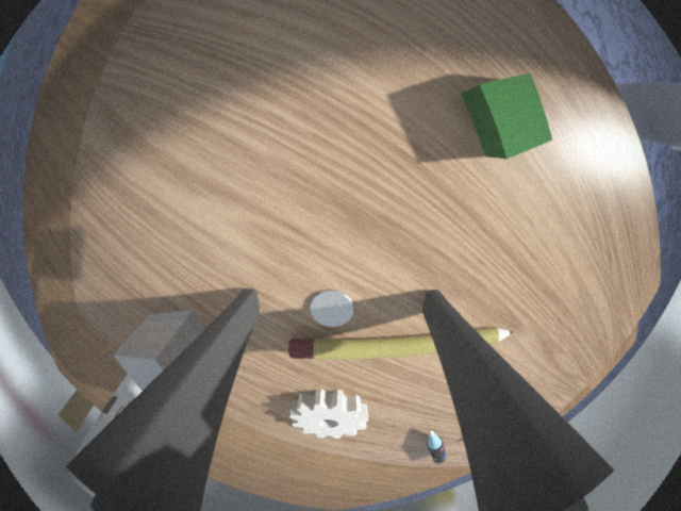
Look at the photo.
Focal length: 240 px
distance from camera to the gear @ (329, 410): 13.4 centimetres
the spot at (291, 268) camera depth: 10.9 centimetres
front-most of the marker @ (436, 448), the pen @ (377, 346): the pen
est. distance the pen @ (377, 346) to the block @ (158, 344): 11.1 centimetres
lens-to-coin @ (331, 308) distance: 11.4 centimetres
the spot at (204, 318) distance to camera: 12.2 centimetres
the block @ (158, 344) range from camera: 9.2 centimetres
